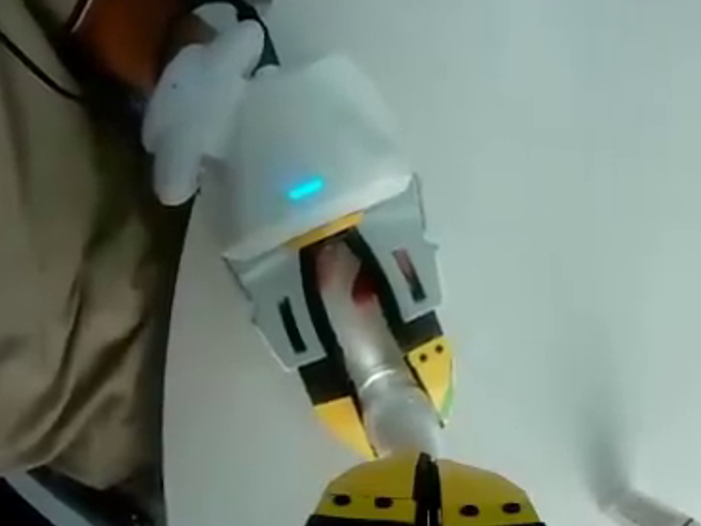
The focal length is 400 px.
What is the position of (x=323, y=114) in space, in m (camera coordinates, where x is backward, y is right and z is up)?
(-0.110, -0.009, 0.042)

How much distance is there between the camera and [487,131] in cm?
24.4

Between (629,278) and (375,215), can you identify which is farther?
(629,278)

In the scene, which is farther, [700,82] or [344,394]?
[700,82]

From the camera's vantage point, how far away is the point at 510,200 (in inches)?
9.39

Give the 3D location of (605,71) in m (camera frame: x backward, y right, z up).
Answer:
(-0.253, 0.199, 0.161)

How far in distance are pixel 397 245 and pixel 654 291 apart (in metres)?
0.21

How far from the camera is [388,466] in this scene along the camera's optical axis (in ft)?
0.31

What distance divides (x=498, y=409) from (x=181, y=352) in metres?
0.20

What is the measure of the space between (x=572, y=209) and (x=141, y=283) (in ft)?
0.97

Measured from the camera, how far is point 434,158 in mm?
241

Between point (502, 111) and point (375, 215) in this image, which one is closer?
point (375, 215)

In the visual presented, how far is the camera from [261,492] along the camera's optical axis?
0.722 feet

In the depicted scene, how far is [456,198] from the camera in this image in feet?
0.78

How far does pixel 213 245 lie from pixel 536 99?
0.780 feet

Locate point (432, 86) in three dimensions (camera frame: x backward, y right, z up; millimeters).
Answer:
(-247, 50, 118)

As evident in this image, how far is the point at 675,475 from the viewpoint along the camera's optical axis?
21.5 centimetres

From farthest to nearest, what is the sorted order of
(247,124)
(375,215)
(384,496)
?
(375,215), (247,124), (384,496)

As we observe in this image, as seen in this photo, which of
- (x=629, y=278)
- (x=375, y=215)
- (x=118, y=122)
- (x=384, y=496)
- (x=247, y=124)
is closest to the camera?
(x=384, y=496)

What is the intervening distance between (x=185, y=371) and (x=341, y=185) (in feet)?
0.58

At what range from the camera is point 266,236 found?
114 mm

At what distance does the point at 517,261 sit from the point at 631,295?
95 millimetres

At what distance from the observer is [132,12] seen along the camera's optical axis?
232 mm
